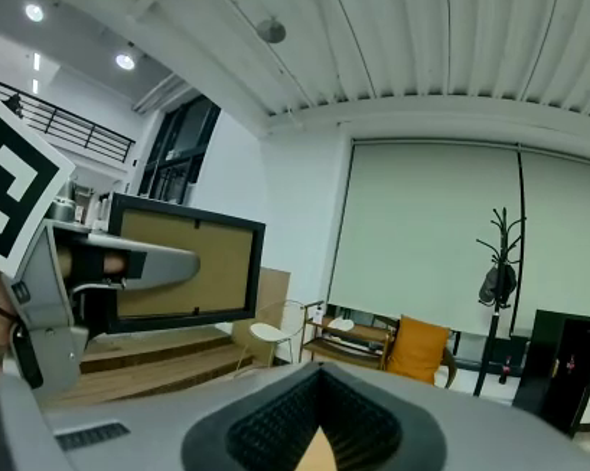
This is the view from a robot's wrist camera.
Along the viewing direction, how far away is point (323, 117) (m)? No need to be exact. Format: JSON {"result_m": 2.4}
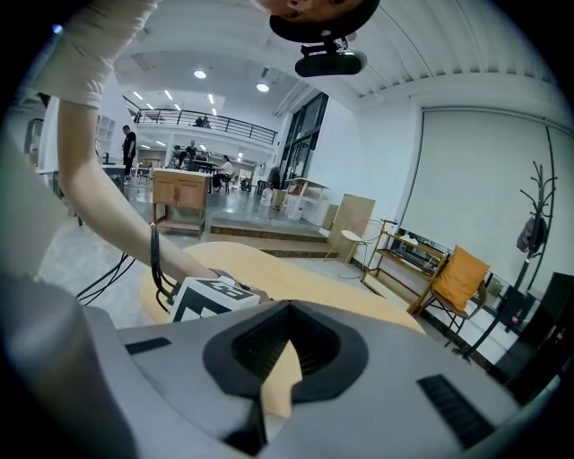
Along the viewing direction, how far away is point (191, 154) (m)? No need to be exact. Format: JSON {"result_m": 3.4}
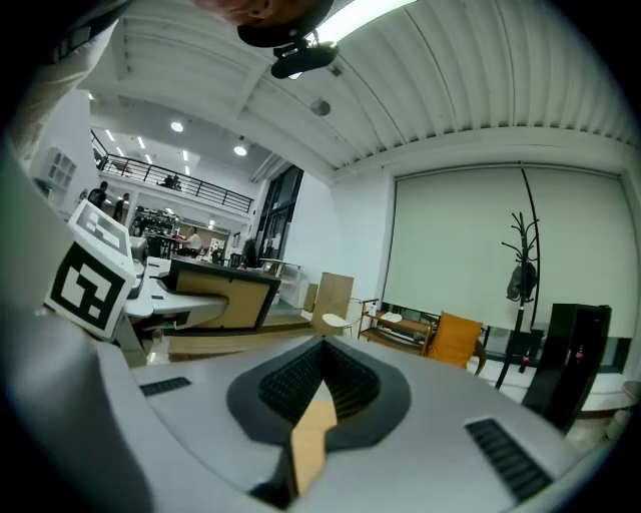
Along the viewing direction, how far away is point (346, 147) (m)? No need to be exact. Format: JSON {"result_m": 2.1}
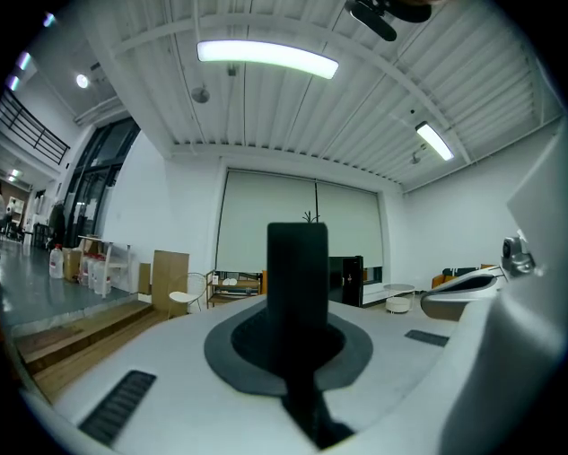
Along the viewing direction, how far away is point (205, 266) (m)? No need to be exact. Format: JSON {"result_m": 1.9}
